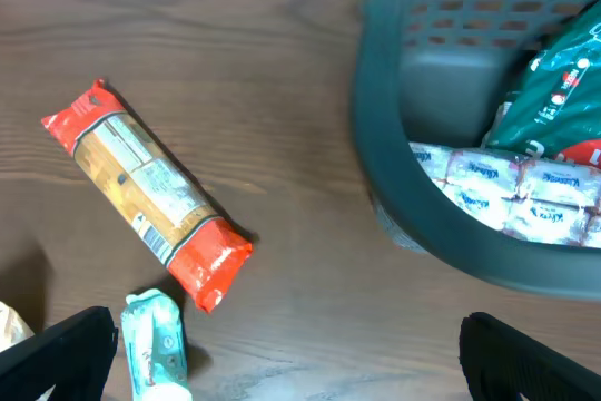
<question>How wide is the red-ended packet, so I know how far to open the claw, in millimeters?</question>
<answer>That'd be about 88 mm.</answer>
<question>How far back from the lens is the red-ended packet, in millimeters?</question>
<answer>It's roughly 393 mm from the lens.</answer>
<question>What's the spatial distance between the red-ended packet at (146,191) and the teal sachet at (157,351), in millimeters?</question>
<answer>The distance is about 165 mm.</answer>
